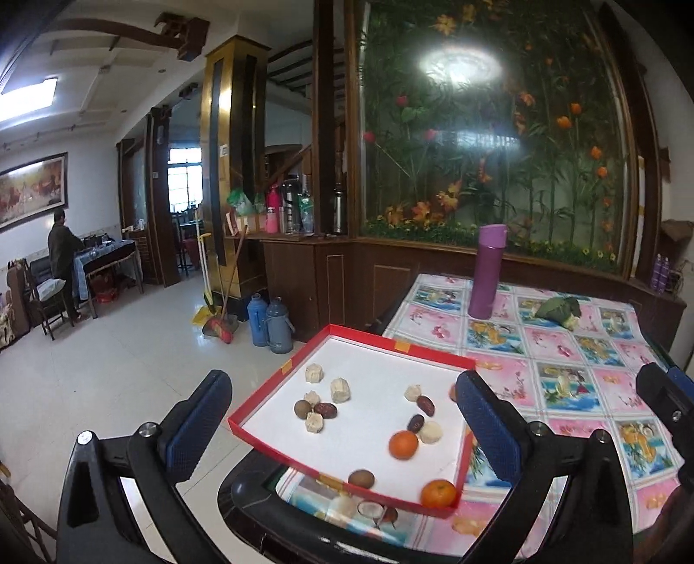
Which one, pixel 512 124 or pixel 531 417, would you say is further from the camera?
pixel 512 124

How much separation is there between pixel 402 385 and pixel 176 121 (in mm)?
4610

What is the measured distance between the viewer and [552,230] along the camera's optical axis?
117.1 cm

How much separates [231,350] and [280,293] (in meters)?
0.57

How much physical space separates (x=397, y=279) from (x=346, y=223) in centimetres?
47.8

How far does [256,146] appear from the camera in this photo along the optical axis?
1976mm

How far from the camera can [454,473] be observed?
9.04 inches

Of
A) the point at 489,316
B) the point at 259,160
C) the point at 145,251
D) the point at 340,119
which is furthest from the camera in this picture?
the point at 145,251

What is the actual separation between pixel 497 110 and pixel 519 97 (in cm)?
17.9

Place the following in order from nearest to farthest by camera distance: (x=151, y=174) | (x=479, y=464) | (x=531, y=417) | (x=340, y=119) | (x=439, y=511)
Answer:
(x=439, y=511), (x=479, y=464), (x=531, y=417), (x=340, y=119), (x=151, y=174)

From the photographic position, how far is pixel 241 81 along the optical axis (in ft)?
5.23

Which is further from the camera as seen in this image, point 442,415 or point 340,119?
point 340,119

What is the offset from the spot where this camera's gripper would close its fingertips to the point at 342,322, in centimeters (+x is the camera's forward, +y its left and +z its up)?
(171.3, 1.5, -16.6)

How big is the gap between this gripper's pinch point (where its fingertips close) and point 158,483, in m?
0.10

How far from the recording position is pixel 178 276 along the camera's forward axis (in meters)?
3.31

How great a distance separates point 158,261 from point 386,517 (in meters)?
3.90

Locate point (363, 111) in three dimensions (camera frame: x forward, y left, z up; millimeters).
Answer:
(1398, -119, 1148)

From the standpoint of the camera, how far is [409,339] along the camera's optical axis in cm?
50.5

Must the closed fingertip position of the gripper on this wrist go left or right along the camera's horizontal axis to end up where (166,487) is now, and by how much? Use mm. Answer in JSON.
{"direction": "left", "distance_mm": 44}

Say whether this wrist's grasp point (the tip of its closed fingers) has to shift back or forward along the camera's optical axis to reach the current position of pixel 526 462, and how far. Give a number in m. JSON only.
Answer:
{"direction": "back", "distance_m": 0.078}

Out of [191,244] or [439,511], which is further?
[191,244]

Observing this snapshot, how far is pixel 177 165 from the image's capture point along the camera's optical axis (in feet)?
12.97

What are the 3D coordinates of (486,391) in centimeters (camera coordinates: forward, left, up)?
(8.8, -5.5, -3.8)

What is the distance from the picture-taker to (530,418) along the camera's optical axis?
0.939 ft

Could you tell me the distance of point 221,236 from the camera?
80.19 inches

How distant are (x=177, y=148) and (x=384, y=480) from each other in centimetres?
574.9

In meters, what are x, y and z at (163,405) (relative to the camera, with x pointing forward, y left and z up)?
(1.214, 1.068, -0.661)
